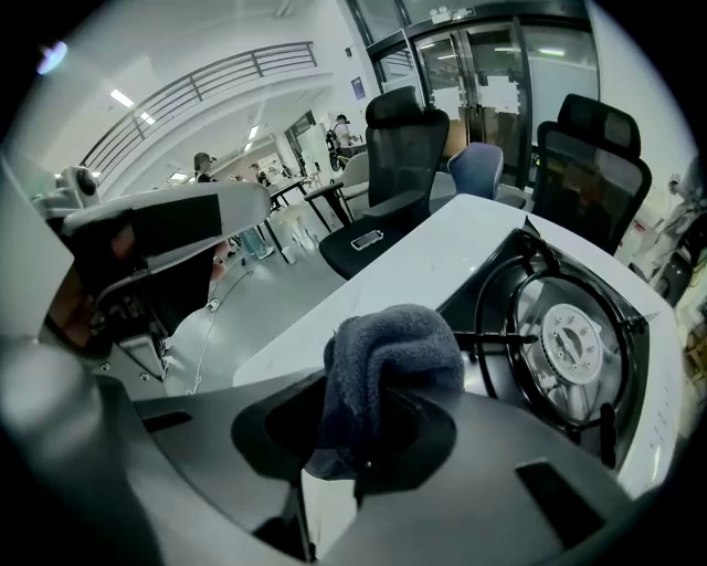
Prompt: Check: point (x=357, y=173) nearer than 600 mm to camera? (Y/N)
Response: N

Prompt: What's the range from the camera to point (x=291, y=284)? Roughly is fine. Tell me briefly.
Response: Looking through the camera, point (x=291, y=284) is about 1658 mm away.

Prompt: What depth would a depth sensor at the camera report for point (x=220, y=342)? Roughly is fine. Tell me briefly.
Response: Relative to the camera, point (x=220, y=342) sits at a depth of 1407 mm.

Prompt: Which is closer: point (x=377, y=250), point (x=396, y=206)? Tell me briefly.
Response: Of point (x=377, y=250) and point (x=396, y=206), the one in front from the camera's view is point (x=396, y=206).

